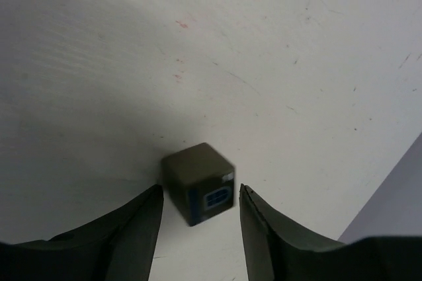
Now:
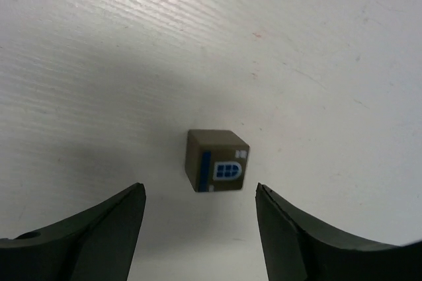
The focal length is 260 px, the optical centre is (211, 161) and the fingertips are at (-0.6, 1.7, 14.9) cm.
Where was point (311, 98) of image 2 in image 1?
[243, 105]
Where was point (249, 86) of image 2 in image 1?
[171, 92]
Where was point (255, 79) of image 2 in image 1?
[179, 82]
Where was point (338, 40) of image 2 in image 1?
[278, 40]
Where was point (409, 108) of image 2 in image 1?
[333, 114]
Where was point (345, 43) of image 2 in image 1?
[284, 43]
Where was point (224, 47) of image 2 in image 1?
[137, 40]
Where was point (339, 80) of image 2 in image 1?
[274, 85]
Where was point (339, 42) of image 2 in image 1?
[278, 42]
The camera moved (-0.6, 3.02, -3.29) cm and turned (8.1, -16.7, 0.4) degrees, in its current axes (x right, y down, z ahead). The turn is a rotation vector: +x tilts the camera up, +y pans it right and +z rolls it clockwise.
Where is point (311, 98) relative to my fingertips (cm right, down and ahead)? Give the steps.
Same point in image 1: (243, 105)
Lens distortion: small
With the camera's turn undone = (243, 105) rotated by (-8.1, 16.7, -0.4) degrees = (323, 139)
Disparity in y = 139 − 98 = 41 px
Pixels from centre = 139 − 161 = -22 px
Depth = (focal length × move down − pixels from centre × move ahead) / disparity = (260 × 3.02 − (-22) × (-3.29)) / 41 = (785.2 − 72.38) / 41 = 712.82 / 41 = 17.4 cm
Right of the camera = (x − centre x) × depth / focal length = (311 − 211) × 17.4 / 260 = 6.7 cm
Down from the camera = (y − centre y) × depth / focal length = (98 − 161) × 17.4 / 260 = -4.2 cm
From the fingertips = (right, down, depth) − fingertips = (6.7, -4.2, 17.4) − (-0.6, 1.7, 14.9) = (7.3, -5.9, 2.5) cm
If I closed now, would that point be between the fingertips? no
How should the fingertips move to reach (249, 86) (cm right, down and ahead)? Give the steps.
Same point in image 1: (171, 92)
Lens distortion: small
With the camera's turn undone = (171, 92) rotated by (-8.1, 16.7, -0.4) degrees = (247, 131)
Disparity in y = 131 − 86 = 45 px
Pixels from centre = 131 − 161 = -30 px
Depth = (focal length × move down − pixels from centre × move ahead) / disparity = (260 × 3.02 − (-30) × (-3.29)) / 45 = (785.2 − 98.7) / 45 = 686.5 / 45 = 15.3 cm
Right of the camera = (x − centre x) × depth / focal length = (249 − 211) × 15.3 / 260 = 2.2 cm
Down from the camera = (y − centre y) × depth / focal length = (86 − 161) × 15.3 / 260 = -4.4 cm
From the fingertips = (right, down, depth) − fingertips = (2.2, -4.4, 15.3) − (-0.6, 1.7, 14.9) = (2.8, -6.1, 0.4) cm
If I closed now, would that point be between the fingertips? no
